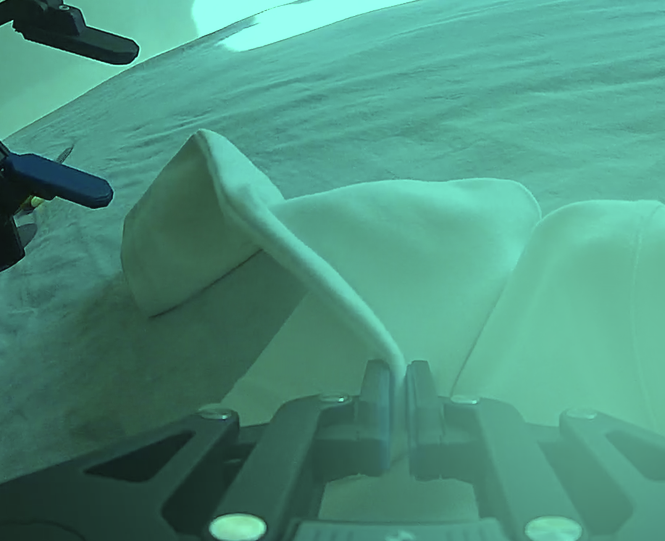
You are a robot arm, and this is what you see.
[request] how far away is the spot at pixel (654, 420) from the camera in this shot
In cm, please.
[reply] 10.6 cm.
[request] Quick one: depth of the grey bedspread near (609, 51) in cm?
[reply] 35.5 cm.
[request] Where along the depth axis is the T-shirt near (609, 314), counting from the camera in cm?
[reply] 11.8 cm.
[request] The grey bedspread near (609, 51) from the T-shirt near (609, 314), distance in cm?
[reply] 33.3 cm.
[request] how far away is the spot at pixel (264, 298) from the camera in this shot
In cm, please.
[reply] 23.4 cm.
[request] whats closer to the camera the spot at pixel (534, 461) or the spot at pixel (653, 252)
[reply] The spot at pixel (534, 461).
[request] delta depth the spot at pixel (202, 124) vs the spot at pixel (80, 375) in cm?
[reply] 26.5 cm.
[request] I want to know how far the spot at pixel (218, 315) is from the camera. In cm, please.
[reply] 24.0 cm.
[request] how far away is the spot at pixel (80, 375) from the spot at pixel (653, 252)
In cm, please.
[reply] 25.7 cm.
